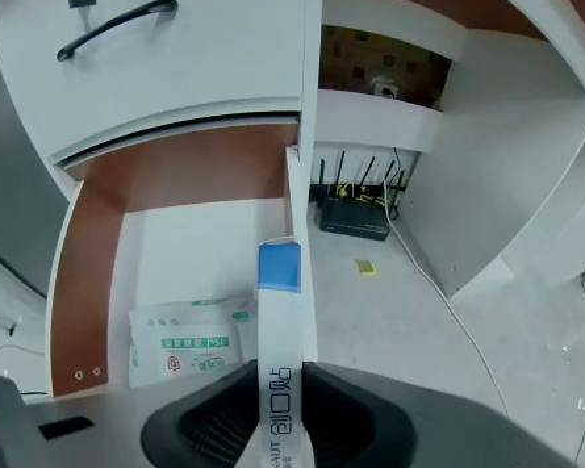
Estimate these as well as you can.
Of pixel (444, 313) and pixel (402, 218), which one is farther from the camera?
Pixel (402, 218)
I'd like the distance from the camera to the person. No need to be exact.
This photo doesn't show any person.
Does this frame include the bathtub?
No
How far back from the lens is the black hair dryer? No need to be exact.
I can't see the black hair dryer here.
Work out how far the router is from the camera's viewpoint. No need to be exact.
75 centimetres
what depth is the drawer near (92, 279) at
No need to be exact.
19 centimetres
